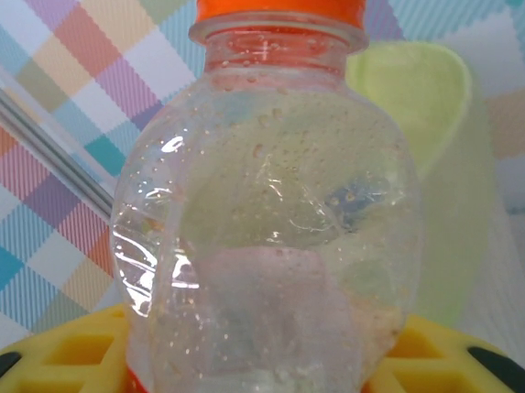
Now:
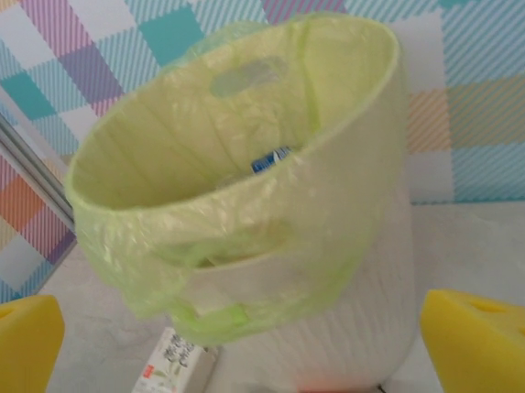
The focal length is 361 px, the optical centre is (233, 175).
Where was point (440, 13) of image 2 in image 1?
[509, 12]
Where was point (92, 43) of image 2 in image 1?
[159, 102]
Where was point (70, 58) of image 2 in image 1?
[141, 117]
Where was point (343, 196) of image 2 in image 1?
[434, 244]
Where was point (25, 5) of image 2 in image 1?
[99, 79]
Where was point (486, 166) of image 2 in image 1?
out of view
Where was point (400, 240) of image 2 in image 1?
[506, 270]
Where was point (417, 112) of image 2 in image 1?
[499, 116]
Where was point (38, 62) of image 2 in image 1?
[114, 126]
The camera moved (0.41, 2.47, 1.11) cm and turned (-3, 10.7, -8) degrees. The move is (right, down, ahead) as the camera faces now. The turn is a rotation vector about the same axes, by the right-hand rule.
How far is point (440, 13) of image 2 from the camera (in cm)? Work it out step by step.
Same point in image 1: (509, 12)
Lens distortion: small
With the camera's turn undone = (509, 12) rotated by (3, -10.7, 8) degrees = (437, 42)
Shift in y = 42 − 13 = 29 px
Pixels from centre = 42 − 175 = -133 px
Depth = (focal length × move down − pixels from centre × move ahead) / shift = (361 × 2.47 − (-133) × 1.11) / 29 = (891.67 − (-147.63)) / 29 = 1039.3 / 29 = 35.8 cm
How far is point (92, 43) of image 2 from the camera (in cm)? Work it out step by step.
Same point in image 1: (159, 102)
Lens distortion: small
With the camera's turn undone = (159, 102) rotated by (3, -10.7, 8) degrees = (97, 62)
Shift in y = 62 − 43 = 19 px
Pixels from centre = 62 − 175 = -113 px
Depth = (focal length × move down − pixels from centre × move ahead) / shift = (361 × 2.47 − (-113) × 1.11) / 19 = (891.67 − (-125.43)) / 19 = 1017.1 / 19 = 53.5 cm
